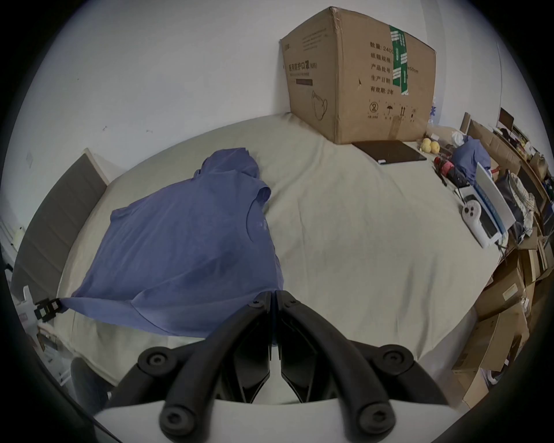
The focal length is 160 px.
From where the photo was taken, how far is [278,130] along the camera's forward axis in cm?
66.3

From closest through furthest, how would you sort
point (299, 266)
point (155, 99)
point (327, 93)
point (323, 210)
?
1. point (299, 266)
2. point (323, 210)
3. point (327, 93)
4. point (155, 99)

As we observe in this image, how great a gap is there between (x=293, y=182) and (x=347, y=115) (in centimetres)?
32.6

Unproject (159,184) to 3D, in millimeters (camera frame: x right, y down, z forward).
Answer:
(-455, -145, 517)

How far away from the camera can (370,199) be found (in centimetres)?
32.9

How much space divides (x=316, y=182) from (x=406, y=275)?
281 millimetres

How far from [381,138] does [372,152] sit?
5.80 inches

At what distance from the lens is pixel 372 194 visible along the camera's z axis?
0.337 meters

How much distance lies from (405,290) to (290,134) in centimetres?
64.2

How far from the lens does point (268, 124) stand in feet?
2.453

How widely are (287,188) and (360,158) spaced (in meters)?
0.270

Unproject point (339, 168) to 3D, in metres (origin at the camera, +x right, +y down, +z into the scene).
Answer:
(0.170, -0.147, 0.414)

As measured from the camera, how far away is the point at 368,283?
220 millimetres

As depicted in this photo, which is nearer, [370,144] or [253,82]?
[370,144]

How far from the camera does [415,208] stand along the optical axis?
29.4 centimetres

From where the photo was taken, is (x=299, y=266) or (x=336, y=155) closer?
(x=299, y=266)

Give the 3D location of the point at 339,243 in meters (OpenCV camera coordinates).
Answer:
(0.109, 0.037, 0.272)

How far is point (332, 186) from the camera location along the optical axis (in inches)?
14.50

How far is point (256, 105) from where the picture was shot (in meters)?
0.846

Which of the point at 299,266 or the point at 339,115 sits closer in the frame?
the point at 299,266

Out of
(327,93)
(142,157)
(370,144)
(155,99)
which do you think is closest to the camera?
(327,93)

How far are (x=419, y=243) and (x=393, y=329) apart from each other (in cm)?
17.4

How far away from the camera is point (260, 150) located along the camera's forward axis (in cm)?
53.5
